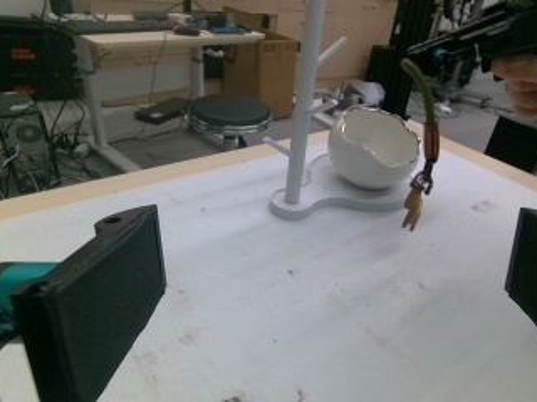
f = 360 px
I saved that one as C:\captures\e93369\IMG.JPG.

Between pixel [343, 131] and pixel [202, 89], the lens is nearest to pixel [343, 131].
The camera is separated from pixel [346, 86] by 104.8 inches.
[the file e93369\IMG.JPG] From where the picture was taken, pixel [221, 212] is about 19.0 inches away.
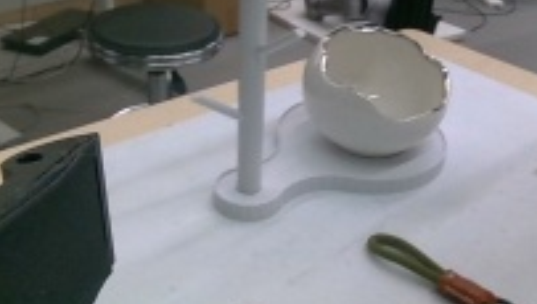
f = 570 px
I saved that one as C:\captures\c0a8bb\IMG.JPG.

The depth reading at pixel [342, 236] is 17.8 inches.
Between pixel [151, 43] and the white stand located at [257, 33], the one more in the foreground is the white stand located at [257, 33].
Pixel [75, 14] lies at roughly 83.5 inches from the camera.
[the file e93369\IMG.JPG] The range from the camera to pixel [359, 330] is 13.2 inches.
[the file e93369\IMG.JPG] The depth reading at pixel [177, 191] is 20.4 inches.
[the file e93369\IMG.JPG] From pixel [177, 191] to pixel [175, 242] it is 4.4 inches.
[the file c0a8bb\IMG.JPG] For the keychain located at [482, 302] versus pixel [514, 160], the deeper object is pixel [514, 160].
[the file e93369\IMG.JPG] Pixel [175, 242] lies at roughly 16.8 inches from the camera.
